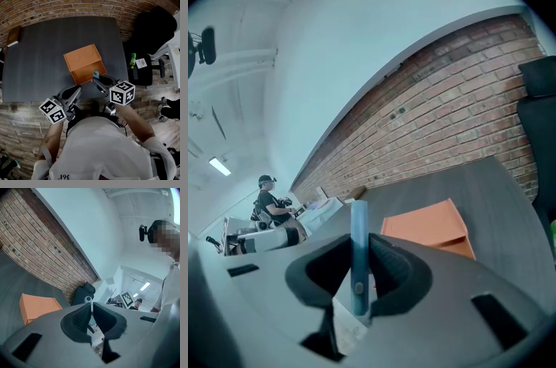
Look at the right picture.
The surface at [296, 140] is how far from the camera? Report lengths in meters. 1.122m
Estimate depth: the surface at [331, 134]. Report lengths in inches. 37.6in
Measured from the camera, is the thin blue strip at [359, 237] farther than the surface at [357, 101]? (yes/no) No
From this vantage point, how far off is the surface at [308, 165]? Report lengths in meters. 1.571m
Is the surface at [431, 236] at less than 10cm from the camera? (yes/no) No
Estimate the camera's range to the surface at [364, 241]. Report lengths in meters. 0.096m
